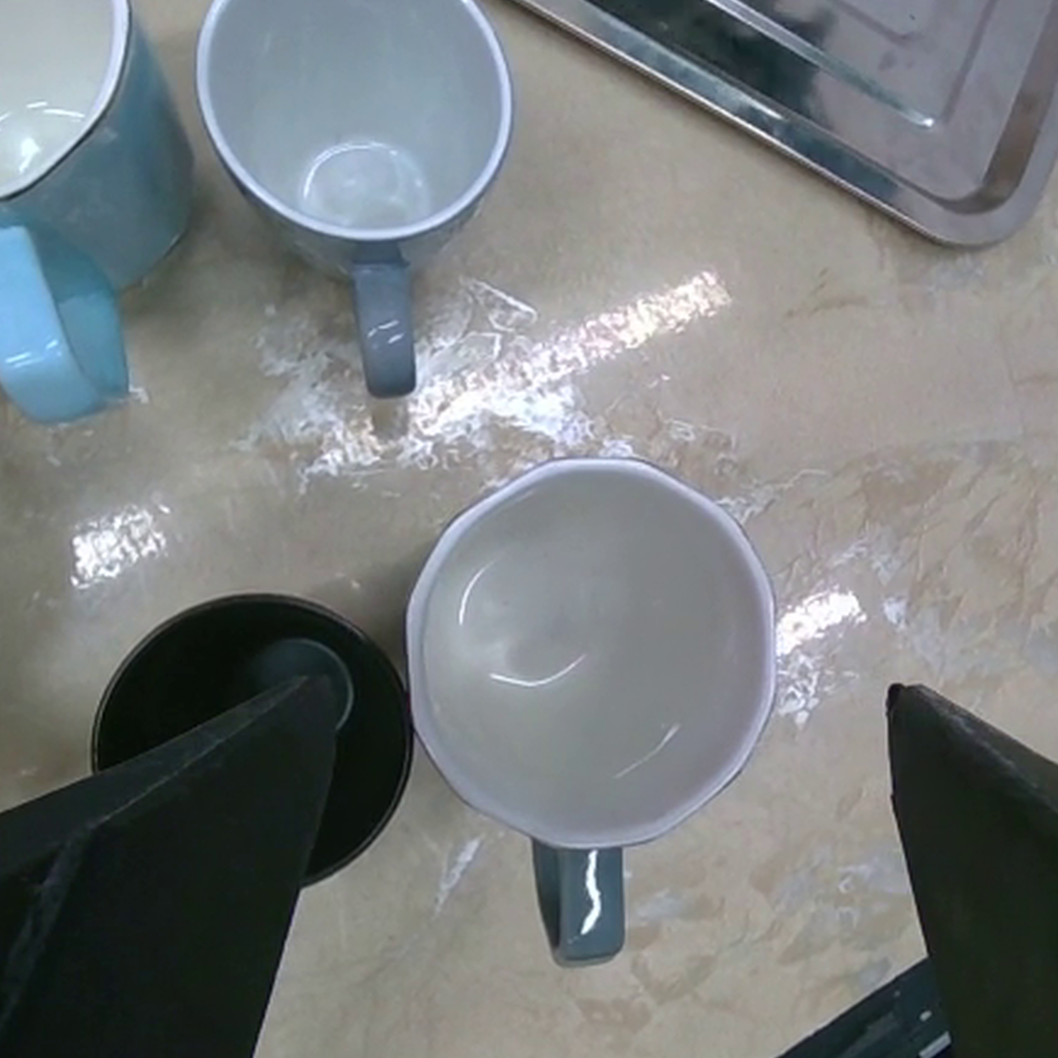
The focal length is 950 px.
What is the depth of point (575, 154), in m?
0.314
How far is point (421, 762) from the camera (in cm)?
30.1
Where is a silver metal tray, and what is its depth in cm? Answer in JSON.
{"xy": [918, 76], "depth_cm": 34.7}
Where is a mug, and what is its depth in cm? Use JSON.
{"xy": [356, 93], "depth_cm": 26.5}
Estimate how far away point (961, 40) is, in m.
0.352
